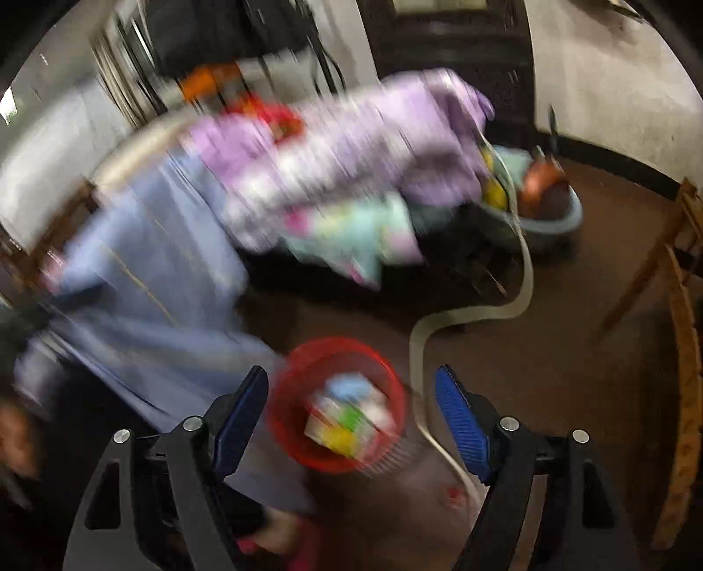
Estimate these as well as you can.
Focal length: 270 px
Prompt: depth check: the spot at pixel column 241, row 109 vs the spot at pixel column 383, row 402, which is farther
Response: The spot at pixel column 241, row 109

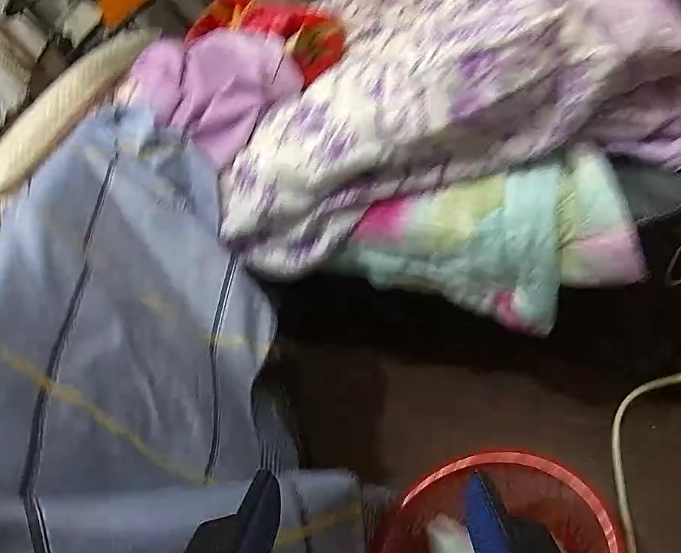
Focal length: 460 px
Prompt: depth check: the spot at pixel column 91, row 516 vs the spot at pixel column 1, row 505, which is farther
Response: The spot at pixel column 91, row 516

